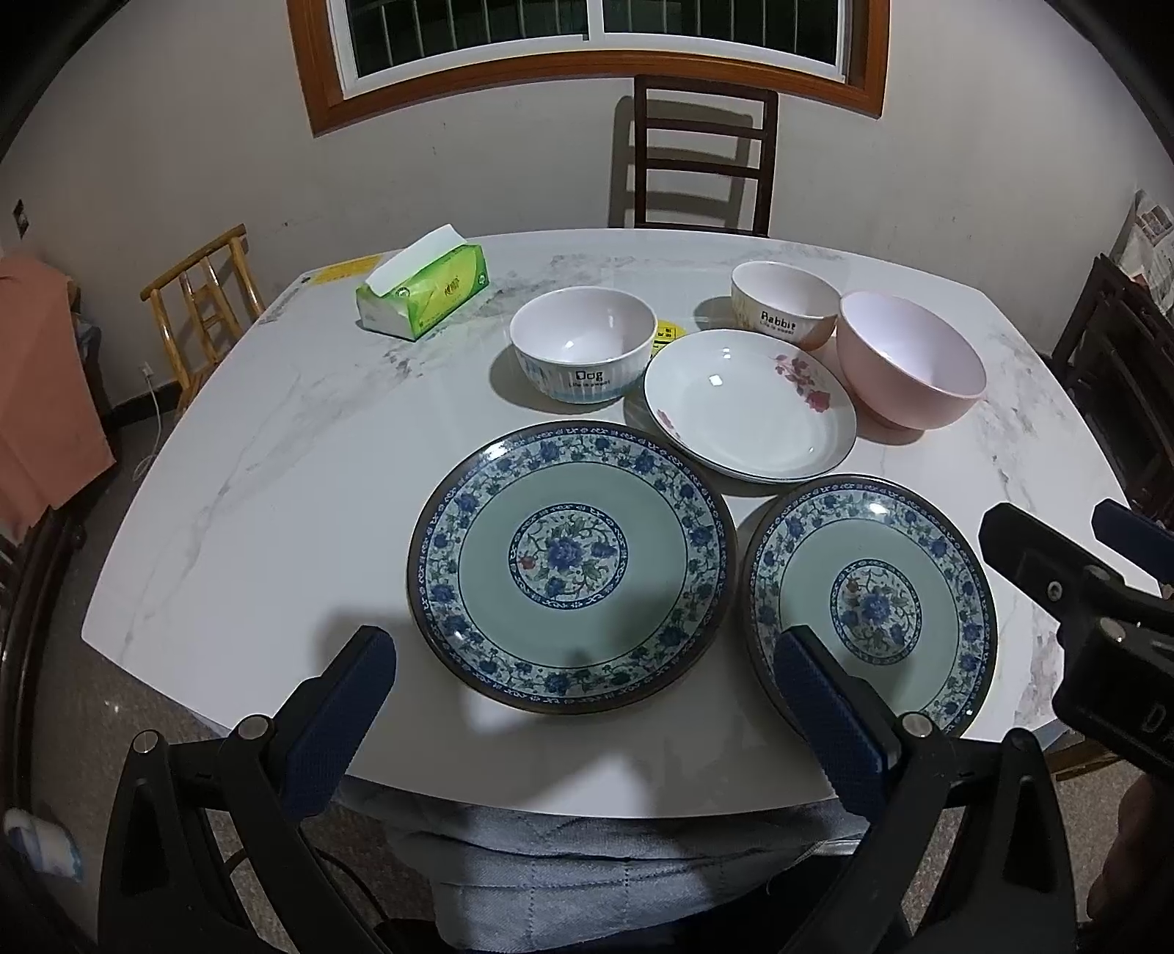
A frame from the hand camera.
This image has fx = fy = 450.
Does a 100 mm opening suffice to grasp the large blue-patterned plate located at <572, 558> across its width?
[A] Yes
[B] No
B

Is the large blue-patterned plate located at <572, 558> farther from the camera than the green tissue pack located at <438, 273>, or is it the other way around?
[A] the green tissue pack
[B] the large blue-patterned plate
A

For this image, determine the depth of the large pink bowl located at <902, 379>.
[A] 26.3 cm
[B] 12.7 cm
A

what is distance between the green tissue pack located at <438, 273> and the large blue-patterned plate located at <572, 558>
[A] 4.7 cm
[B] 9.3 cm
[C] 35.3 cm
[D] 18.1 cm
C

